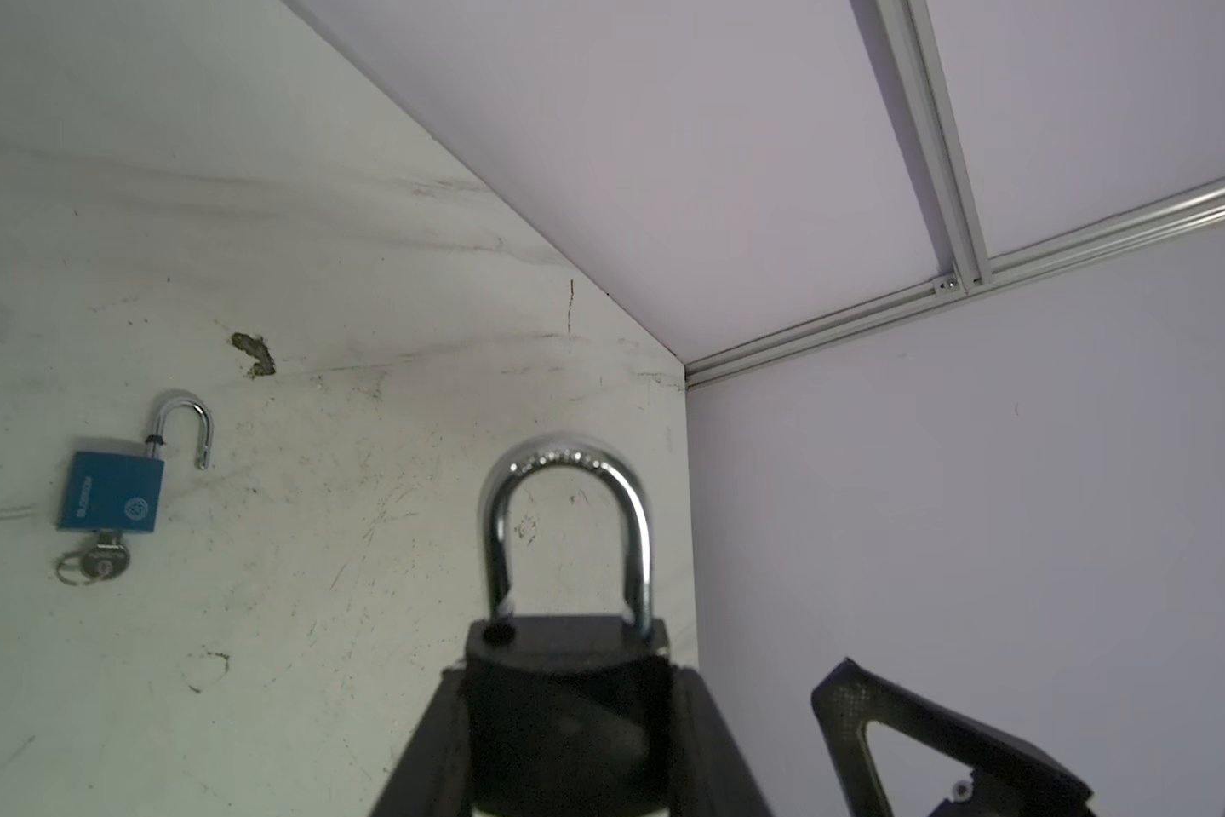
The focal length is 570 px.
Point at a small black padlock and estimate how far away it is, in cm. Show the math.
Position in the image: (569, 682)
Opposite edges: (470, 631), (665, 631)
Span in the image = 665 − 470 = 195 px
Real span ≈ 3.1 cm
Depth = focal length × real span / span in the image = 570 × 3.1 / 195 = 9.1 cm
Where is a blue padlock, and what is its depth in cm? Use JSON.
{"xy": [115, 484], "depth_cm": 28.1}
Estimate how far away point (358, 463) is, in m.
0.403
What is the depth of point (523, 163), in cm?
61.0
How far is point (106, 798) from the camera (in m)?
0.260
